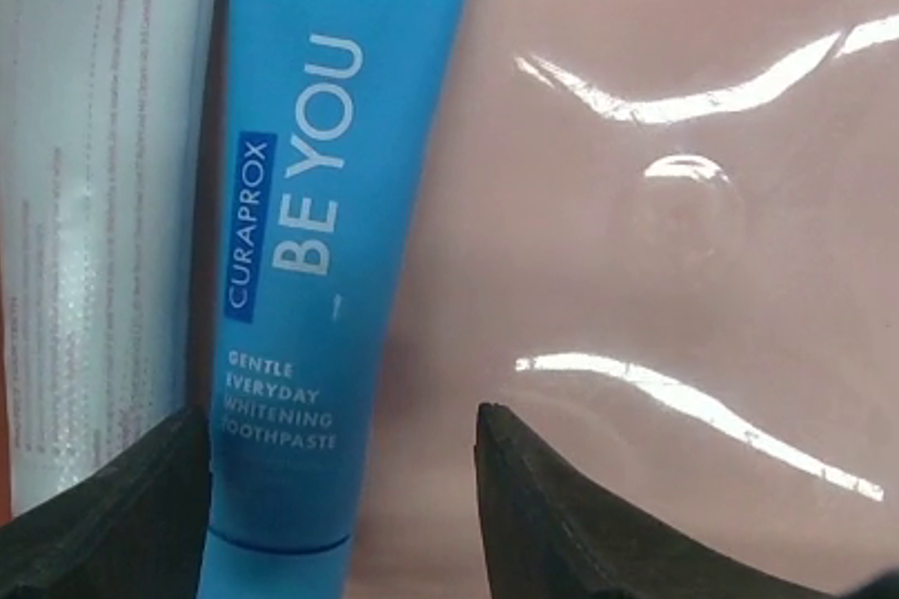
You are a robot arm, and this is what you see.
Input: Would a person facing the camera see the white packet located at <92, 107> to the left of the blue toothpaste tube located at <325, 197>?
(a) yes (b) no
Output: (b)
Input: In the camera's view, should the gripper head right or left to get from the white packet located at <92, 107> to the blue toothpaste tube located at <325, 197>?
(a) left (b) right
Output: (b)
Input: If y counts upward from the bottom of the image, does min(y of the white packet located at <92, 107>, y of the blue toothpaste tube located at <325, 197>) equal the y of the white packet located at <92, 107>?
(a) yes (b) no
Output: (b)
